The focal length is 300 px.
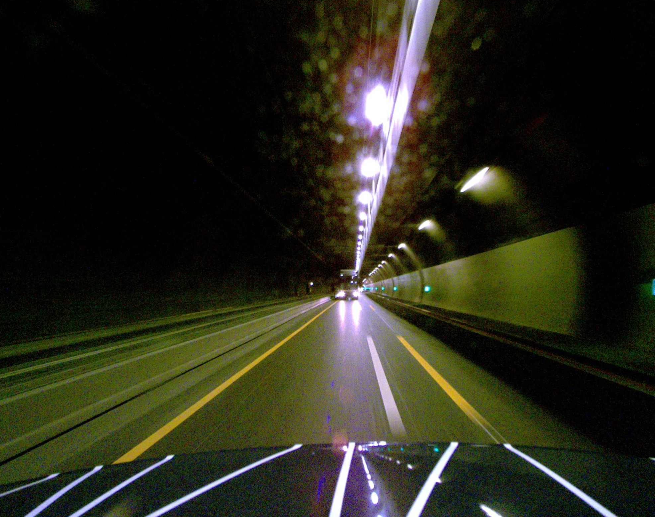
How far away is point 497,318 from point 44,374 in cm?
1395

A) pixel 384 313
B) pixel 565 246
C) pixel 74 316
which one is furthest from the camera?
pixel 384 313

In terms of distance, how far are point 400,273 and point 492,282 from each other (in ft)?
84.5

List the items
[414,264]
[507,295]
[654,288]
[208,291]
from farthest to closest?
[414,264] > [208,291] > [507,295] > [654,288]

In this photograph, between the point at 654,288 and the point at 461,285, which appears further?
the point at 461,285

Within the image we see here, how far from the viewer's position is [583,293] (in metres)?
7.45

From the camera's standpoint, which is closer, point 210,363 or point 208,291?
point 210,363

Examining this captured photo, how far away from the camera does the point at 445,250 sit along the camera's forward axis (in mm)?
18039

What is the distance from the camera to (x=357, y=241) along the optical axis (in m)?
40.4

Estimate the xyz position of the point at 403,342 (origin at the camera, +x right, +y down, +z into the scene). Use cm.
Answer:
(229, 250, 867)

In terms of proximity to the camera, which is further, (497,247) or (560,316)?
(497,247)

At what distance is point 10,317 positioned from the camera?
10179 mm

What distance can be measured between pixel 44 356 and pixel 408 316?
14361 mm

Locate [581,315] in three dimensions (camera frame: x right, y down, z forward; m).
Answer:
(6.75, 1.49, 7.36)

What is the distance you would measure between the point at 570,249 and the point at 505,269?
12.5ft

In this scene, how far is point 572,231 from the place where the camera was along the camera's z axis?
301 inches

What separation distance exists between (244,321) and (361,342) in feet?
29.0

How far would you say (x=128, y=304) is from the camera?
15004 mm

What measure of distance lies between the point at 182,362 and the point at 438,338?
23.5ft

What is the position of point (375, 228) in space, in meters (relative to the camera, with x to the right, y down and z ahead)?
(3.10, -1.81, 18.87)

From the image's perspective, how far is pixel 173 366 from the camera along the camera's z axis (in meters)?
5.48

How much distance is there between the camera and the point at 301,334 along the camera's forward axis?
10906mm

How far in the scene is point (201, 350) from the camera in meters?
6.43
